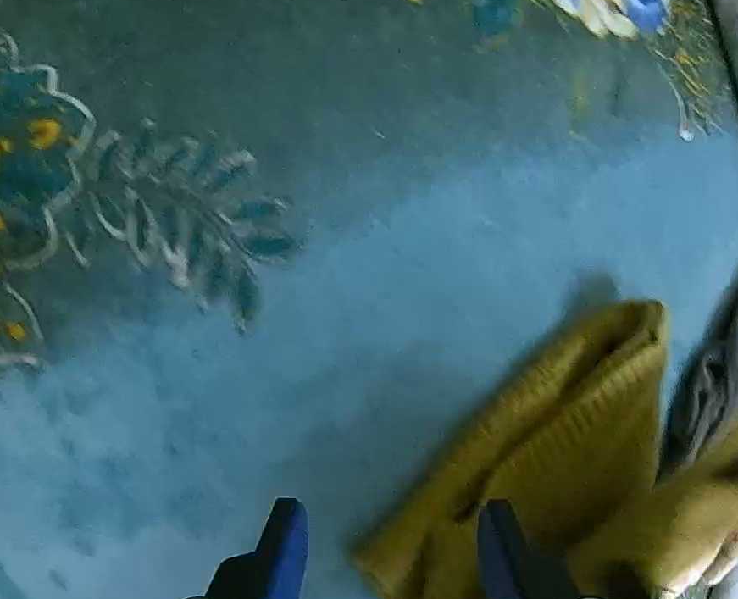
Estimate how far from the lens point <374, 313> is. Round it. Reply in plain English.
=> Point <374, 313> sits about 0.25 m away.
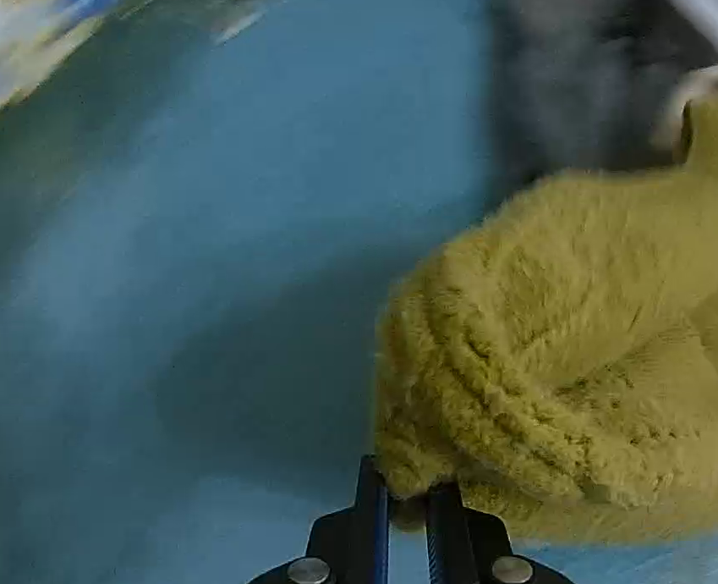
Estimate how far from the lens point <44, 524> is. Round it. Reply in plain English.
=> Point <44, 524> sits about 0.21 m away.
